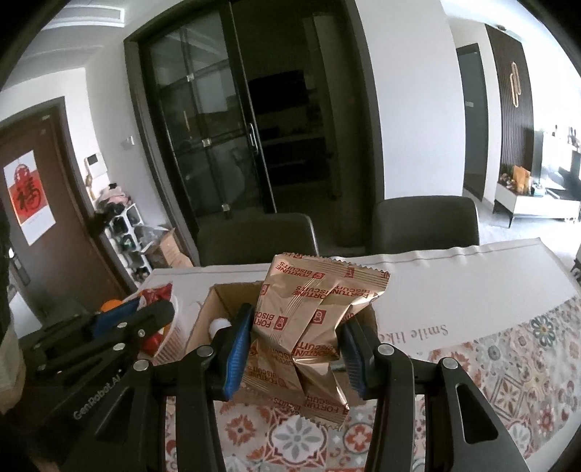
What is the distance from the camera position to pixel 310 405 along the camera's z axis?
0.097 m

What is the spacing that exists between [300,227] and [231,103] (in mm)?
1108

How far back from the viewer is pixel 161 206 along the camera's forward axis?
1.514 meters

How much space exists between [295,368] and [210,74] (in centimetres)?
160.3

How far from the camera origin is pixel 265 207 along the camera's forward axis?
1.558 metres

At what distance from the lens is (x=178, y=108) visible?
117.2cm

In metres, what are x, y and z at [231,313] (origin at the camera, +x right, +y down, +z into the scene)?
(-0.110, 0.113, 0.375)

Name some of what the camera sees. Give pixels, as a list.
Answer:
- patterned runner (508, 363)

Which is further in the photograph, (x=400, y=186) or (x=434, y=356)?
(x=400, y=186)

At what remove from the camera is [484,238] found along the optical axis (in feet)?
5.124

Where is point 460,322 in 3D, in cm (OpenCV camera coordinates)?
(33.4, 14.5, 34.1)

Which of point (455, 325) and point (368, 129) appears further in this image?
point (368, 129)

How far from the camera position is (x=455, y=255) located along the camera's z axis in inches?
19.44

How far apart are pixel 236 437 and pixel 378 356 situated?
338mm

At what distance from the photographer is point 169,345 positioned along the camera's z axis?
0.362 meters

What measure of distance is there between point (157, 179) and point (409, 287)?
1.688m

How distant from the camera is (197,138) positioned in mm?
1307

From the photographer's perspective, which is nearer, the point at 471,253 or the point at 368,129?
the point at 471,253
